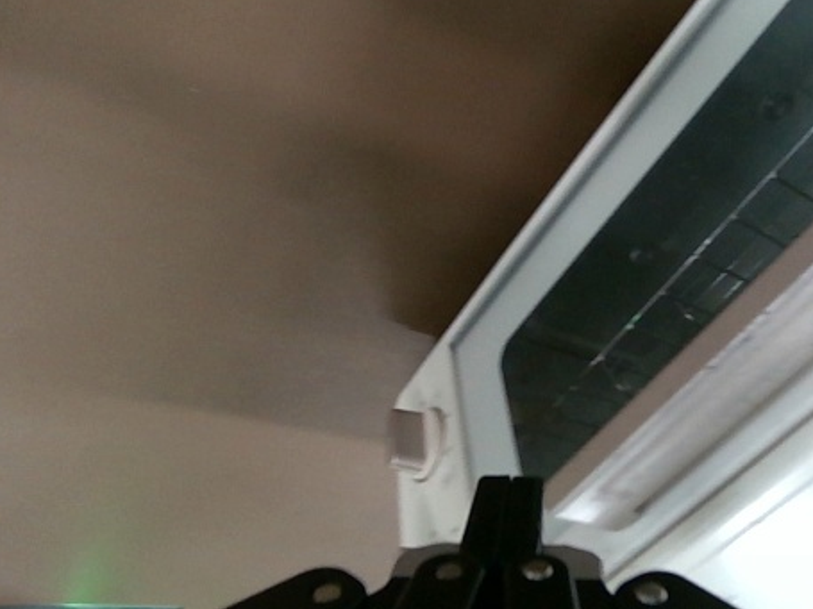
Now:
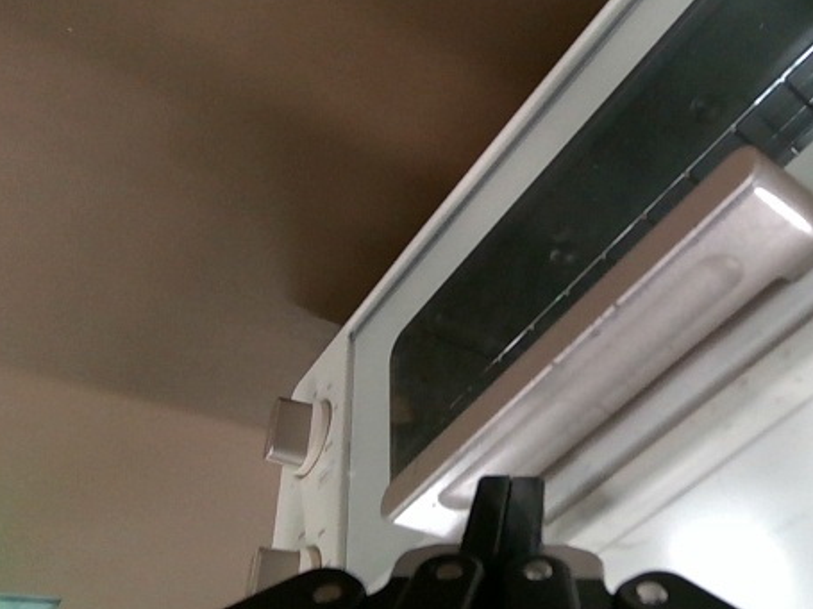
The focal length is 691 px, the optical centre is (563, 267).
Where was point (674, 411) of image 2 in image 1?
out of view
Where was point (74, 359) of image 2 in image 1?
[193, 387]
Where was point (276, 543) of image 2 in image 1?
[406, 542]
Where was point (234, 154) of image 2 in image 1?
[337, 187]
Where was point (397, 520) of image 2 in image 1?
[558, 516]
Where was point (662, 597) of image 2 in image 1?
on the gripper
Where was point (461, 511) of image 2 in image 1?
[619, 502]
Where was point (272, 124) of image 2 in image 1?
[371, 156]
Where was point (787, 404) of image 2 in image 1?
out of view
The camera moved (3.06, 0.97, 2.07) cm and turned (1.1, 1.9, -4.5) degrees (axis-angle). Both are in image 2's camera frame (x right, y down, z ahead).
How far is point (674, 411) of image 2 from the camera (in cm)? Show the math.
In image 1: out of view, so can't triangulate
Estimated depth: about 15.5 cm
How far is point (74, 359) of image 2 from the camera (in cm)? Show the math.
In image 1: (193, 387)
Lens distortion: small
Corrected for the turn = (193, 387) rotated by (-1.1, -1.9, 4.5) degrees = (153, 372)
Parallax in x = 153 - 74 = 79 px
Pixels from centre = 153 - 563 = -410 px
Depth = (focal length * move right - pixels from centre * move ahead) / parallax = (691 * 3.06 - (-410) * 2.07) / 79 = (2114.46 - (-848.7)) / 79 = 2963.16 / 79 = 37.5 cm
